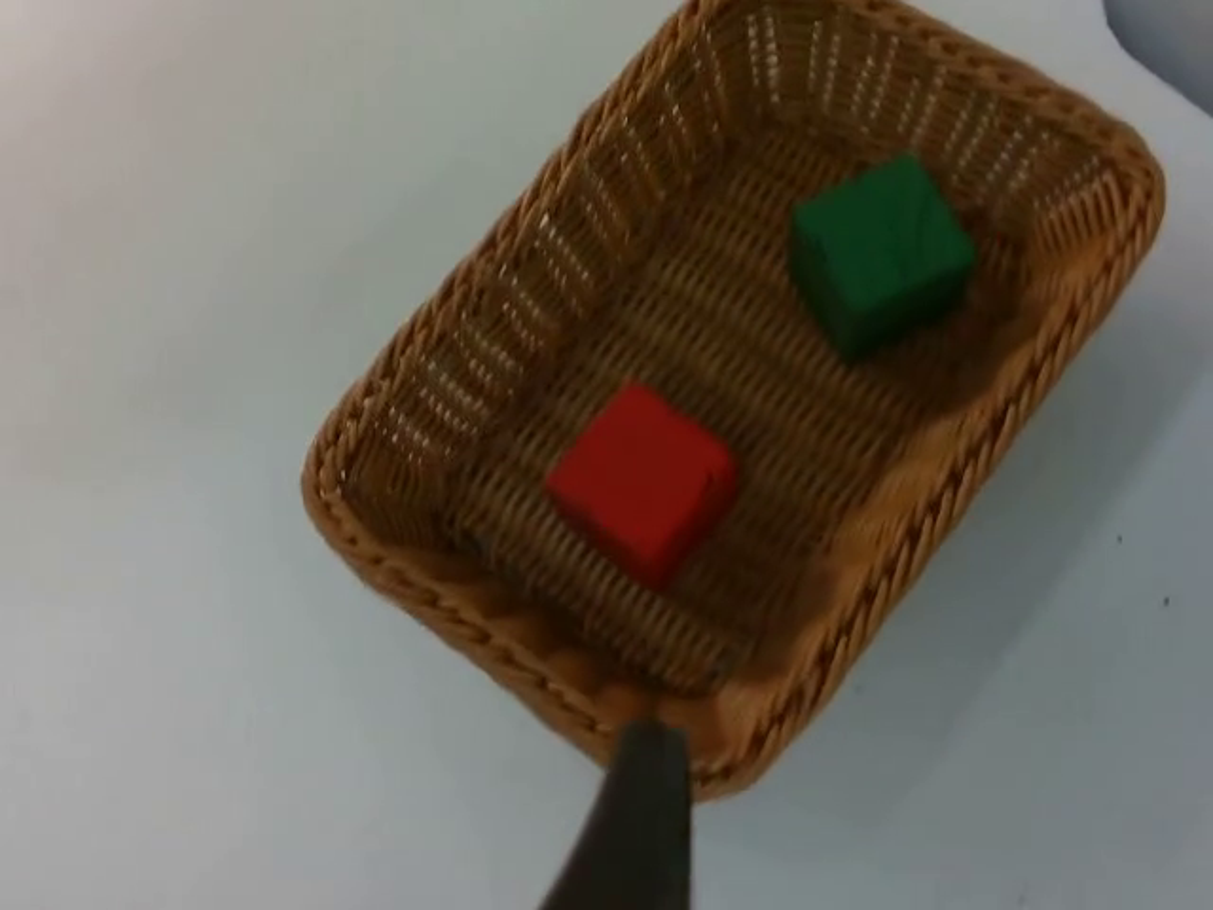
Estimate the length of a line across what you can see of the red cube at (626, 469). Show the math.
Physical span ≈ 5.9 cm
Edges: (583, 434), (705, 533)
Apparent span = √((705 − 583)² + (533 − 434)²) = 157 px
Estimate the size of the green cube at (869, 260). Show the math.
Physical span ≈ 6.3 cm
Edges: (802, 295), (954, 218)
Apparent span = √((954 − 802)² + (295 − 218)²) = 170 px
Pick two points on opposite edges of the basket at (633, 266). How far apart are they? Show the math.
Physical span ≈ 29.0 cm
Edges: (492, 676), (959, 34)
Apparent span = √((959 − 492)² + (676 − 34)²) = 794 px
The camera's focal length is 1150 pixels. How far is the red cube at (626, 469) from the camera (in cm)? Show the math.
Depth = focal length × physical span / apparent span = 1150 × 5.9 / 157 = 43.2 cm
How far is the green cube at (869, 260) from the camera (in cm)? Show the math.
Depth = focal length × physical span / apparent span = 1150 × 6.3 / 170 = 42.6 cm
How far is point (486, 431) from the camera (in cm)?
46.1
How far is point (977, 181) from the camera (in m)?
0.46
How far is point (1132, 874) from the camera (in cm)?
40.1
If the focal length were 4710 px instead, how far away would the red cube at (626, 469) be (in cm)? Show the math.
Depth = focal length × physical span / apparent span = 4710 × 5.9 / 157 = 177.0 cm
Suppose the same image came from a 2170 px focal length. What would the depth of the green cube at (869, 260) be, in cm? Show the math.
Depth = focal length × physical span / apparent span = 2170 × 6.3 / 170 = 80.4 cm
